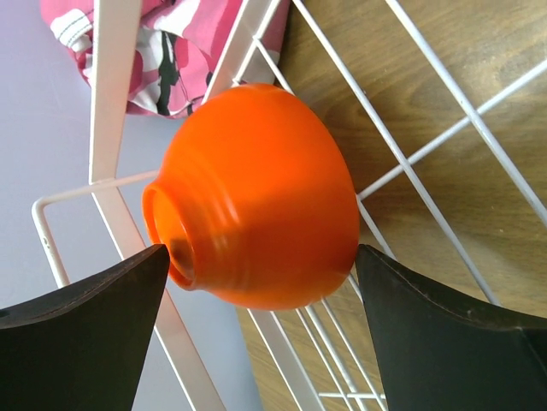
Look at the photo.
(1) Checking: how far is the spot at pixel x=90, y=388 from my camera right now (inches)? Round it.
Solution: 3
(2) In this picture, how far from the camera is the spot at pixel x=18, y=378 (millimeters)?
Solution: 64
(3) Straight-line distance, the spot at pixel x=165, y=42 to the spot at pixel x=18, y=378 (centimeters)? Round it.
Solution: 27
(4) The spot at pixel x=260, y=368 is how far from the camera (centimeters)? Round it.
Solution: 36
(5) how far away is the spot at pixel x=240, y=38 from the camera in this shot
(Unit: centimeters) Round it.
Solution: 14
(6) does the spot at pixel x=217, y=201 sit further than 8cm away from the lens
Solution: Yep
